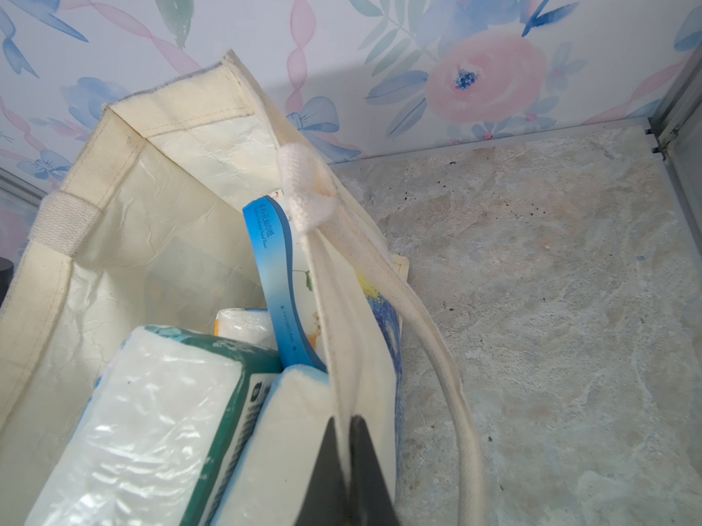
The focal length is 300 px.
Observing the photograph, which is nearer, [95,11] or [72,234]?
[72,234]

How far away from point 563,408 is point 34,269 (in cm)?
46.0

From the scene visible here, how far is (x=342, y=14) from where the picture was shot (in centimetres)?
34.5

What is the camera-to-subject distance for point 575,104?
1.340 feet

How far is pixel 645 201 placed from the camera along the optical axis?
0.355 m

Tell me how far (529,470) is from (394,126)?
43.5 centimetres

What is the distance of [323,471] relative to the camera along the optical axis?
0.071m

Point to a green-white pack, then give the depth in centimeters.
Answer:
(150, 412), 11.2 centimeters

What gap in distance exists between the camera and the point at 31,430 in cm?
20.2

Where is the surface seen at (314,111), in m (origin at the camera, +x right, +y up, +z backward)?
(-0.056, 0.213, -0.457)

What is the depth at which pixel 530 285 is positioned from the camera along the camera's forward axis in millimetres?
357

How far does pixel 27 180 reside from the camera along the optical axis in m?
0.681

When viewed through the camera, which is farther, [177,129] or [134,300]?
[134,300]

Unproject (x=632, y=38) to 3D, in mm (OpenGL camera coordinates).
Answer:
(318, 236, -338)

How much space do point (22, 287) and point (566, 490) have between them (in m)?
0.465

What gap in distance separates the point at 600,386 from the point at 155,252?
43.3cm

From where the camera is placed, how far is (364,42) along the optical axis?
0.369 metres
